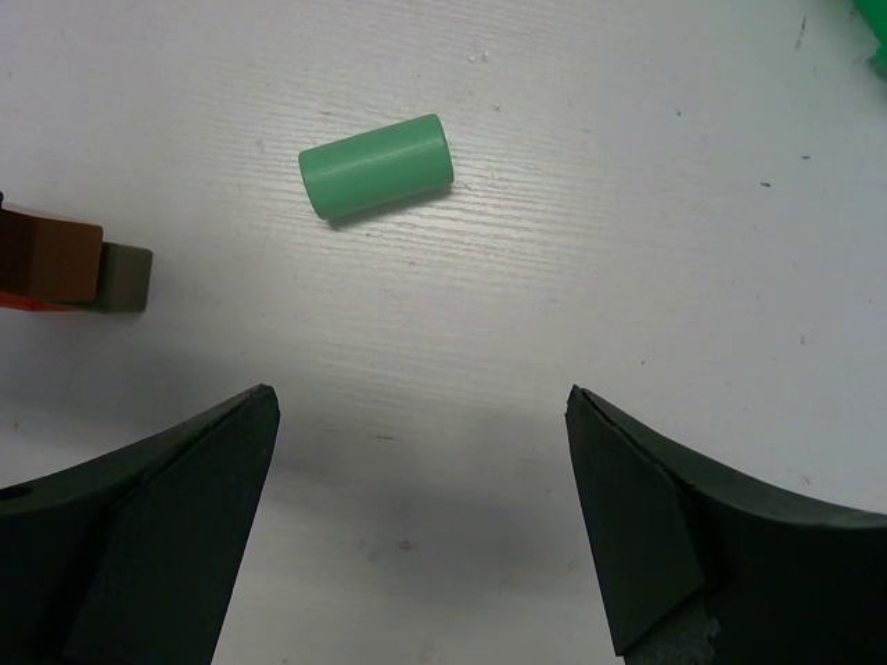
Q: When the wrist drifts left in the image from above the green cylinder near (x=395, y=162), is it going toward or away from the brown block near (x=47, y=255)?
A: toward
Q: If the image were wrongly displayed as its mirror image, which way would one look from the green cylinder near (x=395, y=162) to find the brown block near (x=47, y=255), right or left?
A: right
